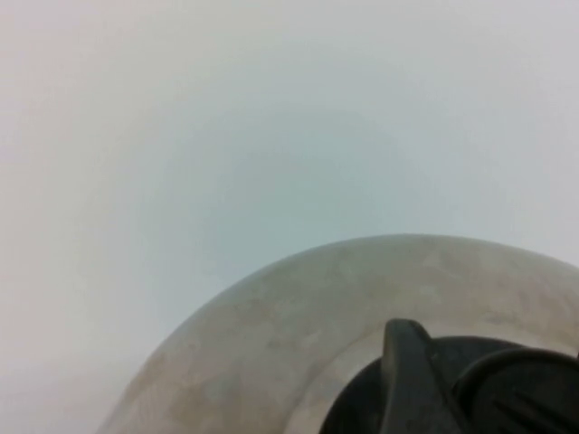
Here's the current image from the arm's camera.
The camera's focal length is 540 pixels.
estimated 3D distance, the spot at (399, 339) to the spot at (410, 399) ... 2 centimetres.
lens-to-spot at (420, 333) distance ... 10 centimetres.
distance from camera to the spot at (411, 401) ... 8 centimetres.
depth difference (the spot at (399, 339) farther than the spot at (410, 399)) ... 2 centimetres.
